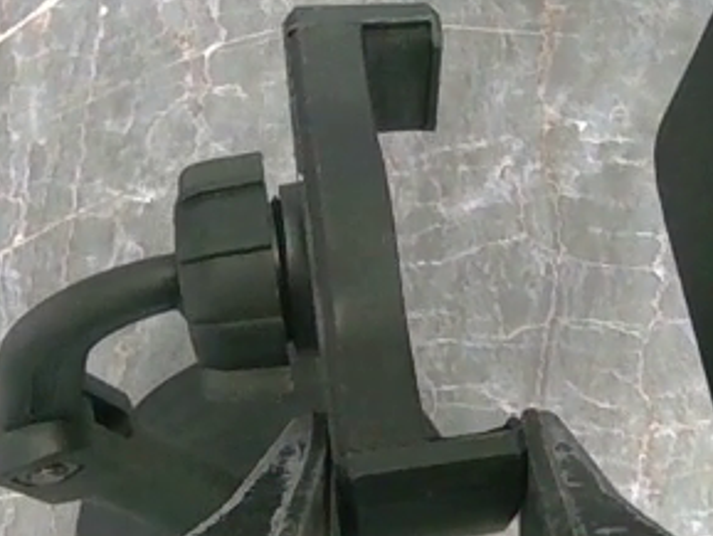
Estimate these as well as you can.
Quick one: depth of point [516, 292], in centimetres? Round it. approx. 33 cm
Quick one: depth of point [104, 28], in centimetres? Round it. approx. 39 cm
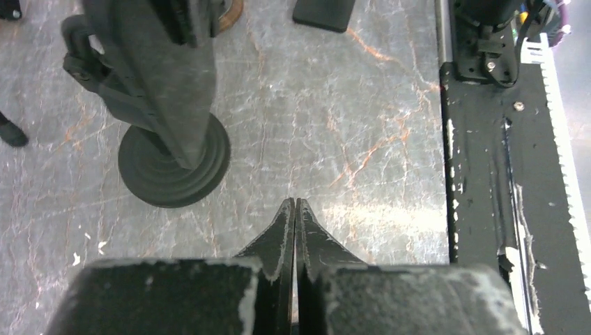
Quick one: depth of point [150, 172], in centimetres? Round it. approx. 29 cm
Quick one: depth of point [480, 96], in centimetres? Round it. approx. 34 cm
